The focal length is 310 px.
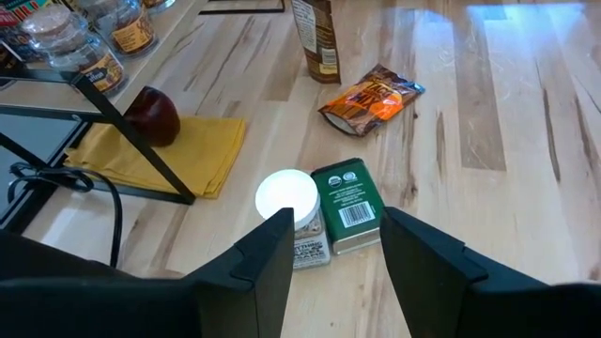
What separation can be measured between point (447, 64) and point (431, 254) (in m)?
0.43

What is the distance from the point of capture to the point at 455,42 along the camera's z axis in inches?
17.43

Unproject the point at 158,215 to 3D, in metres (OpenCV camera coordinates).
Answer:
(-0.168, 0.050, 0.350)

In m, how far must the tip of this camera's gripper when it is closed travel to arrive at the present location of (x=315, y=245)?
0.14

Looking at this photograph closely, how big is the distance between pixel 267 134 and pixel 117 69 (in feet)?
0.62

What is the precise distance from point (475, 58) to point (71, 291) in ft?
1.63

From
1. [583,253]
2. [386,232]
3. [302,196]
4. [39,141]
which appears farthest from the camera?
[39,141]

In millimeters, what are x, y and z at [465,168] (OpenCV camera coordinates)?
(176, -4, 328)

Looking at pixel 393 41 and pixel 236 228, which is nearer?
pixel 236 228

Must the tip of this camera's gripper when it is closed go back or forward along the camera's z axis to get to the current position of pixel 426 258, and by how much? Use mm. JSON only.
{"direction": "back", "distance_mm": 38}

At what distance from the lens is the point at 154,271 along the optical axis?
31.3 centimetres

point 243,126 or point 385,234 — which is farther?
point 243,126

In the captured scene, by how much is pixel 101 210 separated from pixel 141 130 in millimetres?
110

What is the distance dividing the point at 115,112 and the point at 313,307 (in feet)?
0.76

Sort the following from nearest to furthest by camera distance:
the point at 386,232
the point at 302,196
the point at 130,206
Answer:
the point at 386,232
the point at 302,196
the point at 130,206

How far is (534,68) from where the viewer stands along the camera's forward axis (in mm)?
393

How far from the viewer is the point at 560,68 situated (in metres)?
0.39

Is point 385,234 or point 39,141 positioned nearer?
point 385,234

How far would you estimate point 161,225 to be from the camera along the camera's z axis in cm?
34.3

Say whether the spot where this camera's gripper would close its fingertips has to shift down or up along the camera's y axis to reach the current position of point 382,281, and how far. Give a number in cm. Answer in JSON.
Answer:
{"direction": "down", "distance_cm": 8.1}

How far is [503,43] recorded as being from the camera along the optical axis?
42.7cm

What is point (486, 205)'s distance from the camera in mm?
301

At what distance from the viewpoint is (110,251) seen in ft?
1.09

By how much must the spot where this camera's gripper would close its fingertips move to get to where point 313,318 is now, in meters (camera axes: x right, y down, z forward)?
(-0.001, 0.110, 0.157)

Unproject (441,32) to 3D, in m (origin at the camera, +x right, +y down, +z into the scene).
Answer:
(0.212, -0.214, 0.461)

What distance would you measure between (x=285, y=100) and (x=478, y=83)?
25.7 cm

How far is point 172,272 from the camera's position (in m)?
0.31
